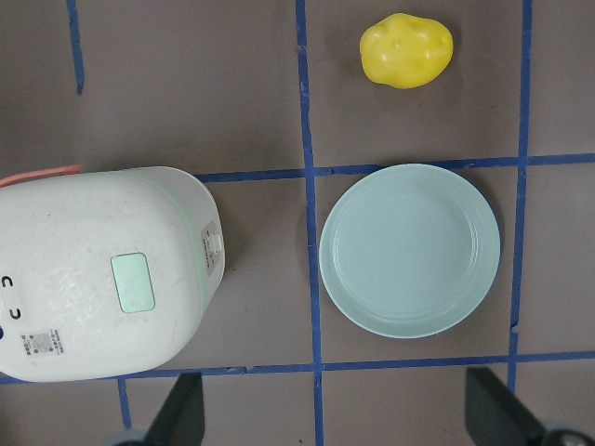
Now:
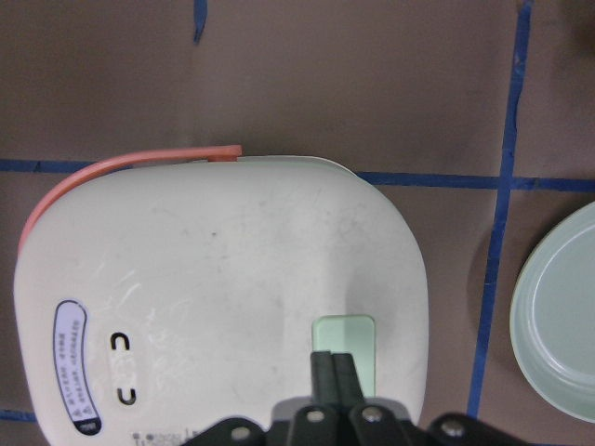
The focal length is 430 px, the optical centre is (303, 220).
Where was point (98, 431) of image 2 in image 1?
[2, 336]
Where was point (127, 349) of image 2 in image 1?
[11, 285]
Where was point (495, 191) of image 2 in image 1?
[303, 179]
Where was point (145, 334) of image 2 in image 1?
[20, 275]
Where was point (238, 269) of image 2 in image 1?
[64, 233]
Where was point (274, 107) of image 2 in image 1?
[141, 134]
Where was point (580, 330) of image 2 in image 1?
[378, 272]
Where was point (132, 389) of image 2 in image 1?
[17, 309]
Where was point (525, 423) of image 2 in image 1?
[356, 347]
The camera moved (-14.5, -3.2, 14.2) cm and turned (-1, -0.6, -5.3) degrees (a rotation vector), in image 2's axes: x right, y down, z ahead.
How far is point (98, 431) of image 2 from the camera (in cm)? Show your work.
Same point in image 1: (2, 336)
Lens distortion: small
Without the rotation = (2, 336) rotated by (1, 0.6, 5.3) degrees = (1, 299)
Disparity in y = 299 - 431 = -132 px
Pixels from centre = 299 - 220 = 79 px
Depth = (focal length · move down - pixels from centre · move ahead) / disparity = (430 · (-3.2) - 79 · 14.2) / (-132) = (-1376 - 1121.8) / (-132) = -2497.8 / (-132) = 18.9 cm
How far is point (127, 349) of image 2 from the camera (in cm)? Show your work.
Same point in image 1: (11, 285)
Lens distortion: small
Without the rotation = (11, 285) rotated by (1, 0.6, 5.3) degrees = (14, 250)
Disparity in x = 14 - 127 = -113 px
Pixels from centre = 14 - 303 = -289 px
Depth = (focal length · move right - pixels from centre · move ahead) / disparity = (430 · (-14.5) - (-289) · 14.2) / (-113) = (-6235 - (-4103.8)) / (-113) = -2131.2 / (-113) = 18.9 cm
